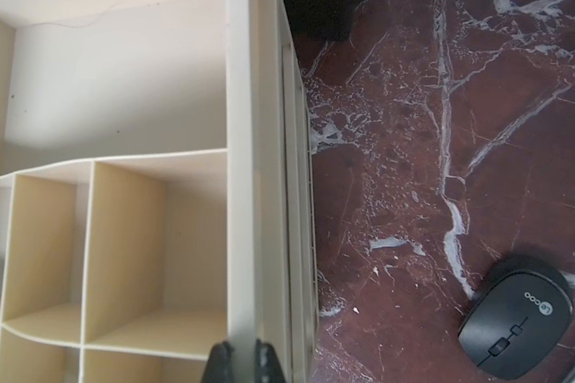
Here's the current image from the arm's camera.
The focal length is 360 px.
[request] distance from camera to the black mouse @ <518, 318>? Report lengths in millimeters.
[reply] 293 mm.
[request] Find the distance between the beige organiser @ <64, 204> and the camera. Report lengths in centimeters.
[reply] 16.8 cm.
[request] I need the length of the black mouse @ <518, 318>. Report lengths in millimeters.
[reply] 98 mm.
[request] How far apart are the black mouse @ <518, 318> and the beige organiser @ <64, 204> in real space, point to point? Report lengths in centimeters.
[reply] 34.8 cm.
